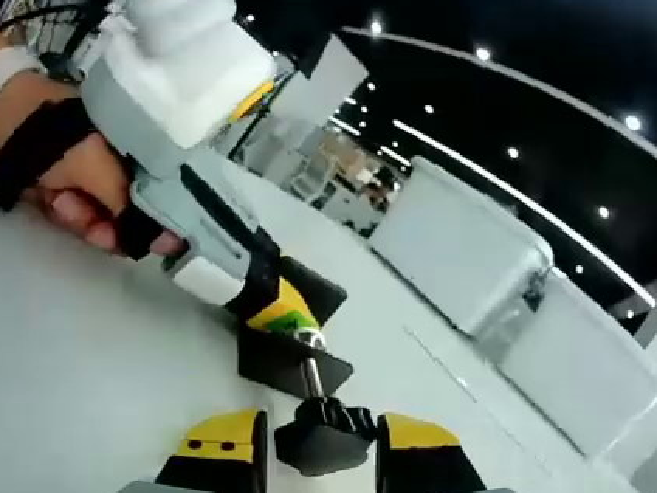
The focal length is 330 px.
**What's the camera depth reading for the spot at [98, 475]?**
Its depth is about 6.1cm.

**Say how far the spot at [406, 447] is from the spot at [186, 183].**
Just about 14.6cm.

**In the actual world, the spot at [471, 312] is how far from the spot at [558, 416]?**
Roughly 31.3cm in a straight line.

